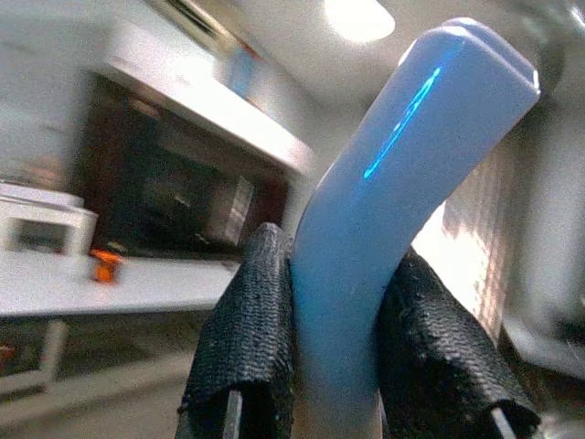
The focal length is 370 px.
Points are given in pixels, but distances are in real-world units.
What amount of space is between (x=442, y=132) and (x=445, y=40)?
16 mm

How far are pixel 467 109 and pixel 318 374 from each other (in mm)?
59

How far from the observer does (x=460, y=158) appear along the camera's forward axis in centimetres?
7.0

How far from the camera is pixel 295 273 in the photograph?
76 mm

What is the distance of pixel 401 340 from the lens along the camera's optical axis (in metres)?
0.063

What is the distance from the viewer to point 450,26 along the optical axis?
69mm

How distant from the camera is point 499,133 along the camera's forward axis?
7.0 centimetres

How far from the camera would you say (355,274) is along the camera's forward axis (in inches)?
2.78

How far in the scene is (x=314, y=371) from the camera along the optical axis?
7.5 cm

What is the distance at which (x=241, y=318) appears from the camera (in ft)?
0.199

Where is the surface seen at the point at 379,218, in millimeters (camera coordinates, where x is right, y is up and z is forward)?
(16, 0, 70)

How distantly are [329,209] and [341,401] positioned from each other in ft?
0.129

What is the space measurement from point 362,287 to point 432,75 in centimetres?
4.1

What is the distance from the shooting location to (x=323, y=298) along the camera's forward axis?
0.237ft

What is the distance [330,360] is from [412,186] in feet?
0.124

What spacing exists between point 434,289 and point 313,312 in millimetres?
23

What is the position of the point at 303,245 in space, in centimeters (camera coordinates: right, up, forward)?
(0.2, -0.6, 7.6)

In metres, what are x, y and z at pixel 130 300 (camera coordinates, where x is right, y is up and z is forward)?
(-0.393, -0.205, 0.895)
